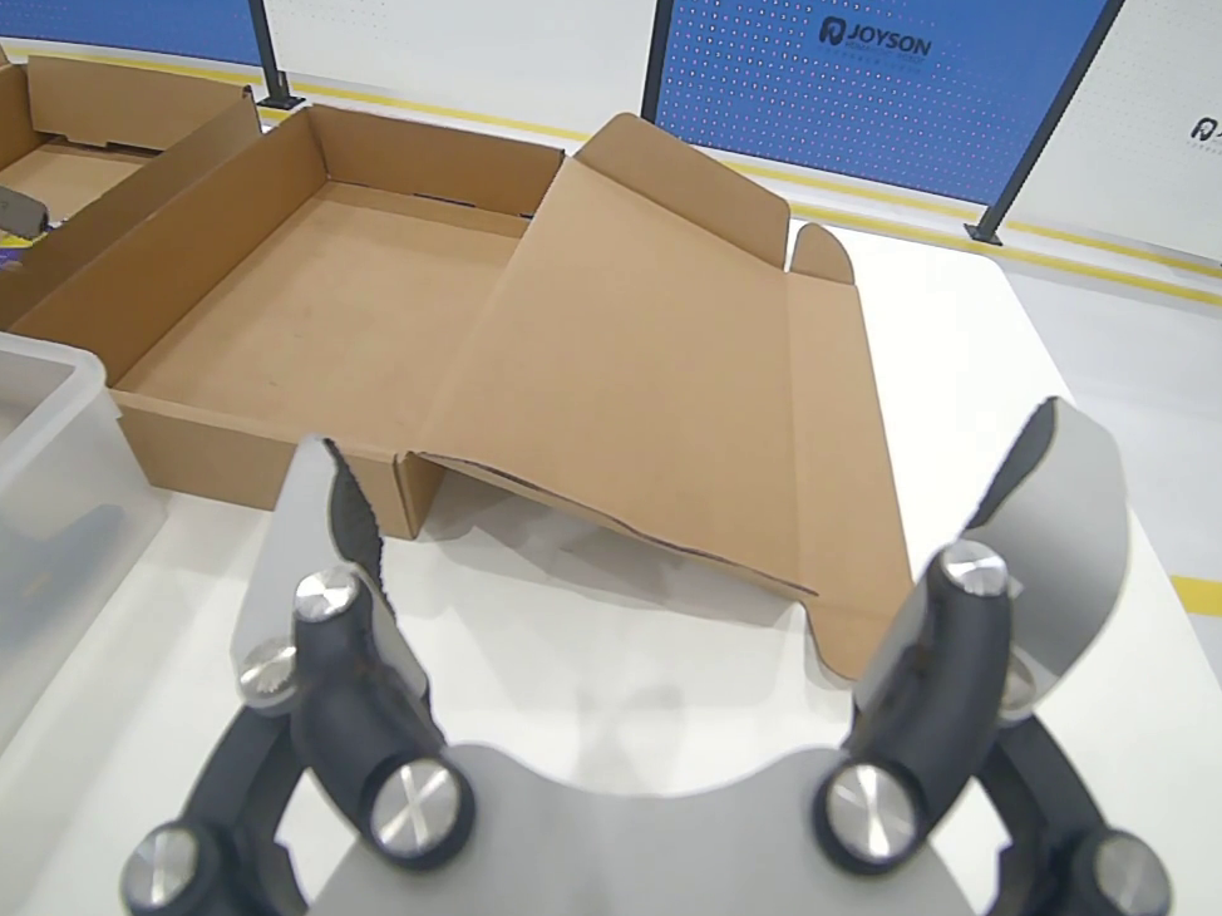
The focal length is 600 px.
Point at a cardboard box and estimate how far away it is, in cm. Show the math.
Pixel: (624, 360)
Endpoints: (130, 227), (883, 436)
Size in the image = √((883 - 130)² + (436 - 227)²) = 781 px
True size ≈ 48.2 cm
Depth = focal length · true size / size in the image = 600 · 48.2 / 781 = 37.0 cm
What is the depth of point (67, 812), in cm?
20.3
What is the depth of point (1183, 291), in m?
2.45
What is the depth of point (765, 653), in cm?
29.1
